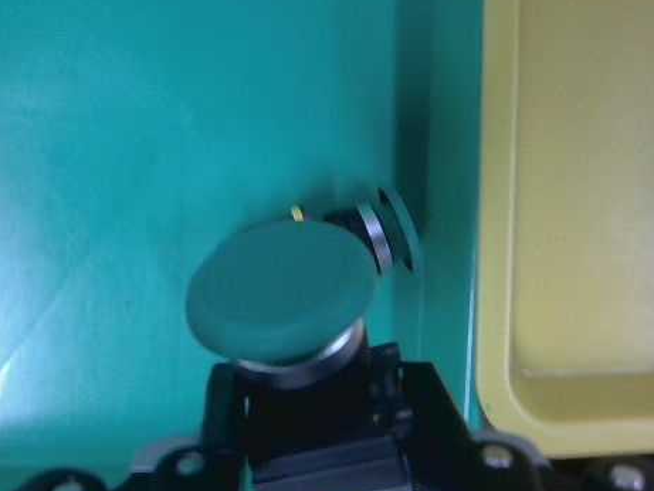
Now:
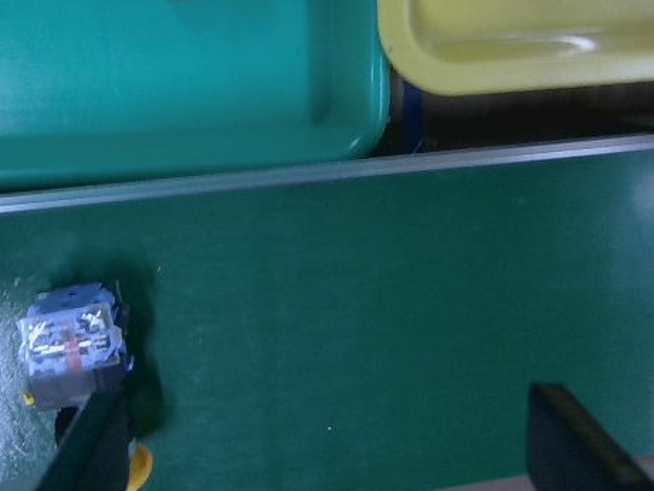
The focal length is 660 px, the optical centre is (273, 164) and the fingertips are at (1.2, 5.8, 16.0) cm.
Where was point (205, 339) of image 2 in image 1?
out of view
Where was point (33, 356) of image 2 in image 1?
out of view
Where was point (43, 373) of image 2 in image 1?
out of view
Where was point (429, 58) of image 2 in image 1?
[530, 417]
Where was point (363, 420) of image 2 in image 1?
out of view
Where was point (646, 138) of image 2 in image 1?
out of view
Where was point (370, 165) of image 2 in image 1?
out of view
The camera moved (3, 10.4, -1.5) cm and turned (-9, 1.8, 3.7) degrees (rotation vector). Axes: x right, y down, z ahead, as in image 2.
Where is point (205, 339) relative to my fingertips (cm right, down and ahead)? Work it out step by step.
In image 1: out of view, so can't triangulate
Estimated depth ≈ 26.8 cm
Right of the camera = (x - centre x) × depth / focal length = (205 - 273) × 26.8 / 660 = -2.8 cm
Down from the camera = (y - centre y) × depth / focal length = (339 - 164) × 26.8 / 660 = 7.1 cm
Offset = (right, down, depth) - fingertips = (-2.8, 7.1, 26.8) - (1.2, 5.8, 16.0) = (-4.0, 1.3, 10.8) cm
If I closed now, would that point be between the fingertips? no
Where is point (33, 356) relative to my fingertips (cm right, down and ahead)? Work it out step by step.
In image 1: out of view, so can't triangulate
Estimated depth ≈ 24.7 cm
Right of the camera = (x - centre x) × depth / focal length = (33 - 273) × 24.7 / 660 = -9.0 cm
Down from the camera = (y - centre y) × depth / focal length = (356 - 164) × 24.7 / 660 = 7.2 cm
Offset = (right, down, depth) - fingertips = (-9.0, 7.2, 24.7) - (1.2, 5.8, 16.0) = (-10.2, 1.4, 8.7) cm
If I closed now, would that point be between the fingertips? no
